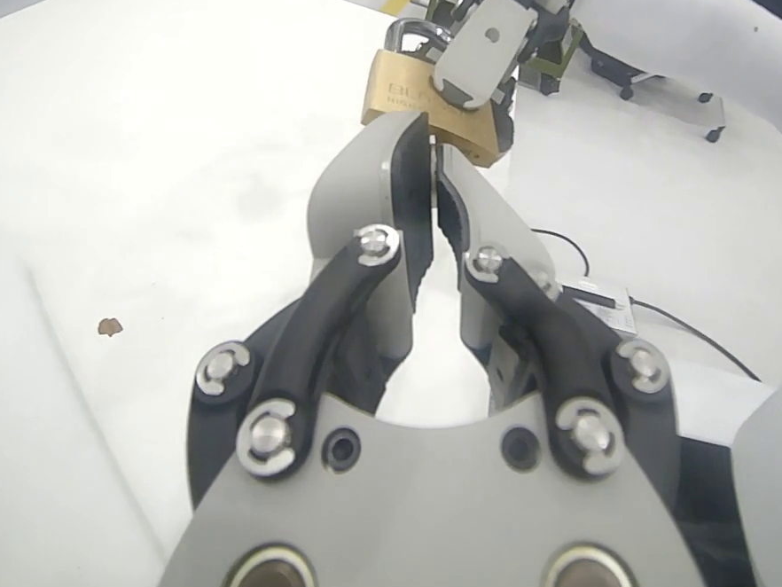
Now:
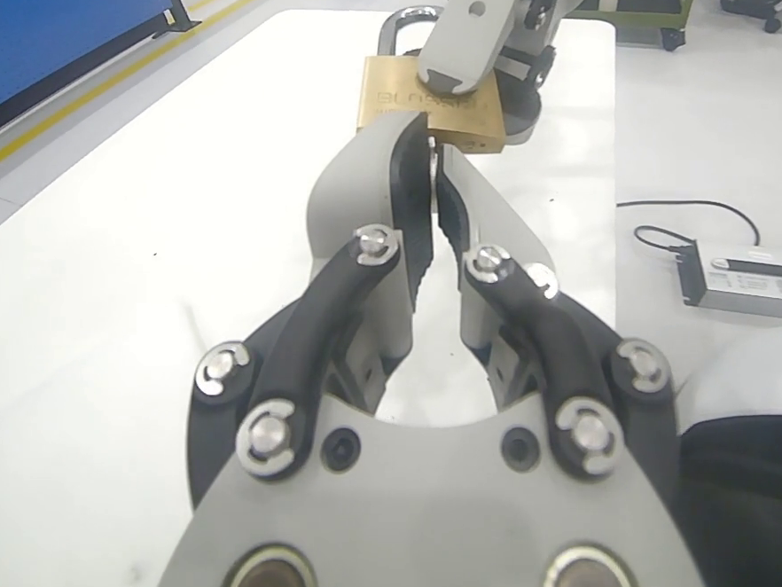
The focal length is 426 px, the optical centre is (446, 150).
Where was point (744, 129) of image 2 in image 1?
[592, 174]
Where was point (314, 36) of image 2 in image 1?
out of view
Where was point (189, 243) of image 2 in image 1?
[36, 192]
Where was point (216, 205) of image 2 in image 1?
[76, 153]
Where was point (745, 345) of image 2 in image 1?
hidden
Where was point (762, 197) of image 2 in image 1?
[597, 235]
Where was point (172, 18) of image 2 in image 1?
out of view
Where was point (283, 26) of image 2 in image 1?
out of view
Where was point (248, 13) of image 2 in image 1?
out of view
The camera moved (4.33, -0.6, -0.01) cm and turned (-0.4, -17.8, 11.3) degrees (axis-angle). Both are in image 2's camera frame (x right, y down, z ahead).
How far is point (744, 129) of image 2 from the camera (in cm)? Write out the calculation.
Match in image 1: (592, 174)
Lens distortion: too large to triangulate
Depth by eye: about 134.3 cm
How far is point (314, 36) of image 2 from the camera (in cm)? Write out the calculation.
Match in image 1: out of view, so can't triangulate
Depth by eye: about 68.2 cm
